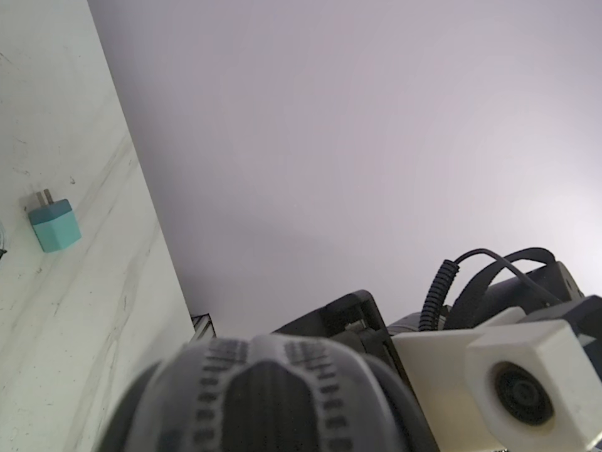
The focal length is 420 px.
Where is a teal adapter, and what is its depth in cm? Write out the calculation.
Pixel: (55, 226)
Edges: (41, 193), (64, 248)
Span in pixels = sqrt((64 - 41)**2 + (248 - 193)**2) = 60 px
Actual span ~ 7.0 cm
Distance = focal length * actual span / span in pixels = 420 * 7.0 / 60 = 49.0 cm
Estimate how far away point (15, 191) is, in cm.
44.8
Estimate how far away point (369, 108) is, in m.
0.730
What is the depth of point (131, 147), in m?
0.713
